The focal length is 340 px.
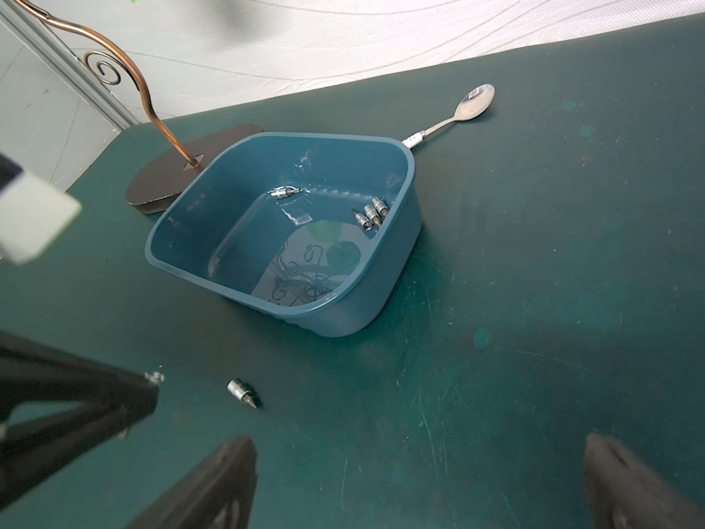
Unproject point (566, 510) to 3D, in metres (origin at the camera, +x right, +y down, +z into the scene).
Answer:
(0.115, 0.123, 0.167)

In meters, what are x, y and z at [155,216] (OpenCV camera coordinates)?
(-0.265, -0.062, 0.525)

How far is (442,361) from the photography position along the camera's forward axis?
24.1 cm

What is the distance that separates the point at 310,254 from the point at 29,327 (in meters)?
0.361

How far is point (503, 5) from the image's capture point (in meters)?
0.402

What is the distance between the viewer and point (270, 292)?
346mm

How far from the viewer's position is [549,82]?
1.212 ft

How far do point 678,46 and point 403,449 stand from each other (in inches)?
18.79

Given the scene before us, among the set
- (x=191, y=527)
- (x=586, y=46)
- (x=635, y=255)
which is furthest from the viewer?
(x=586, y=46)

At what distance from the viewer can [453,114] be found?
40.2 cm

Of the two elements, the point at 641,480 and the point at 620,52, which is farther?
the point at 620,52

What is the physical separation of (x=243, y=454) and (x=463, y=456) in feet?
0.514

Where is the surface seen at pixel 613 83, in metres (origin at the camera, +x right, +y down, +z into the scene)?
(0.282, -0.182, 0.328)

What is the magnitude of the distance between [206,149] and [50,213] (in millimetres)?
430

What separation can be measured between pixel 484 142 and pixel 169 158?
0.479 metres

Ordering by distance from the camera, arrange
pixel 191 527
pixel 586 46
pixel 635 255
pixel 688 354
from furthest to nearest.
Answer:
pixel 586 46 → pixel 635 255 → pixel 688 354 → pixel 191 527

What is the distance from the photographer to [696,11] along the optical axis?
335 millimetres

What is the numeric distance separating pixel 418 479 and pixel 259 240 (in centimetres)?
27.7

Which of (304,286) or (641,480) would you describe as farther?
(304,286)

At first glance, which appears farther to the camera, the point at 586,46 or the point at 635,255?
the point at 586,46

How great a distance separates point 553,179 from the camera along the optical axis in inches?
11.41

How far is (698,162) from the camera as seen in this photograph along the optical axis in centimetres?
24.1

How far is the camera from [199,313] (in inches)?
14.63
